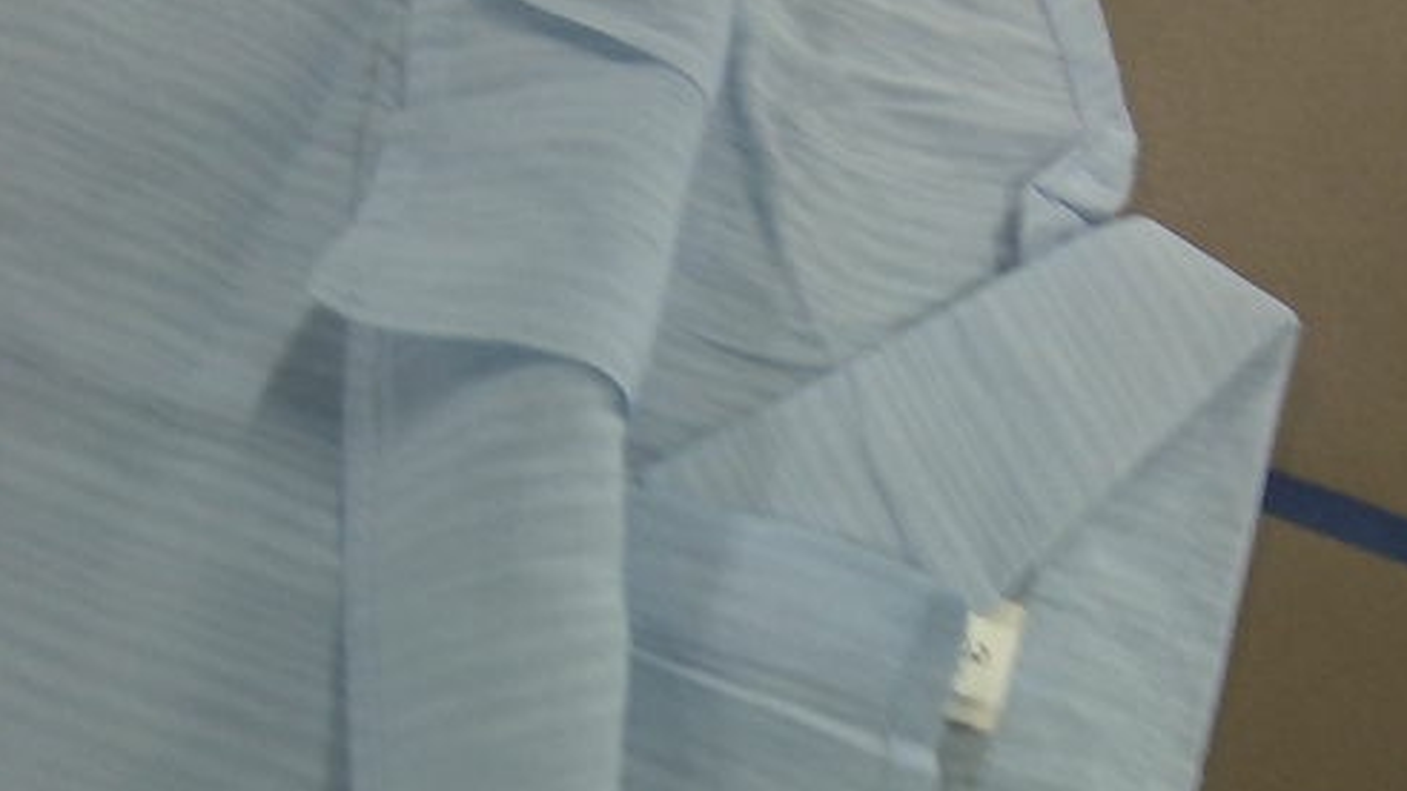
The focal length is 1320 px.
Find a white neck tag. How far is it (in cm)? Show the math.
Position in the image: (984, 663)
Opposite edges: (970, 730), (1001, 602)
Size in pixels = √((1001 − 970)² + (730 − 602)²) = 132 px
True size ≈ 2.5 cm
Depth = focal length × true size / size in pixels = 1320 × 2.5 / 132 = 25.0 cm
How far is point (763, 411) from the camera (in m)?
0.251
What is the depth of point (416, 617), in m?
0.230
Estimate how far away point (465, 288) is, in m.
0.245
